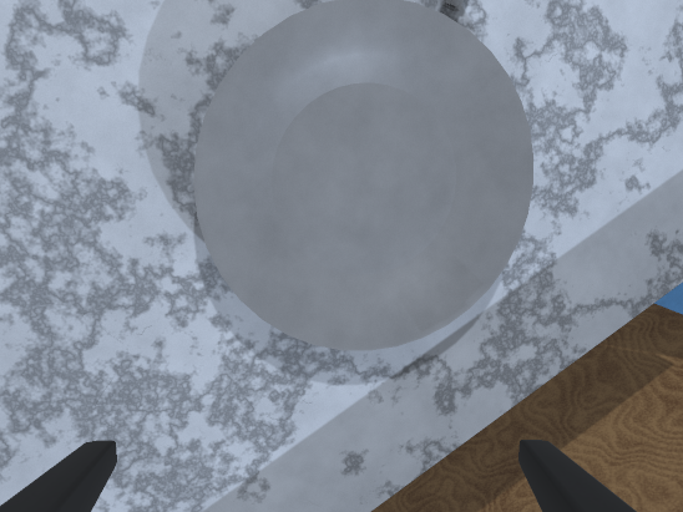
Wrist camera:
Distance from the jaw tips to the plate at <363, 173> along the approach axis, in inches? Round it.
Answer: 10 in
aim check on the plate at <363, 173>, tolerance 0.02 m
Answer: No
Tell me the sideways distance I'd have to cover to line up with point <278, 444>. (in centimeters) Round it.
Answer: Left 4 cm
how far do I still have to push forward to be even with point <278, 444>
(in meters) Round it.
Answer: 0.25 m
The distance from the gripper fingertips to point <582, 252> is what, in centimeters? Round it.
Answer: 37 cm
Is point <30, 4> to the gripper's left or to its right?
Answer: Left
